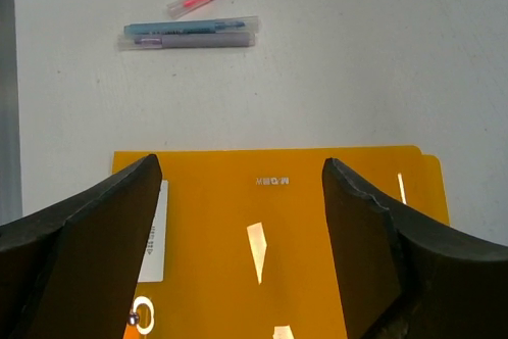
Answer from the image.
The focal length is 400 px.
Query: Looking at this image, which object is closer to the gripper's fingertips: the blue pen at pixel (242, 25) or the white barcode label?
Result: the white barcode label
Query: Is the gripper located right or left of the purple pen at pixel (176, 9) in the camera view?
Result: right
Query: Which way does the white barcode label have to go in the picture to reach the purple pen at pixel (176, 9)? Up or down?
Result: up
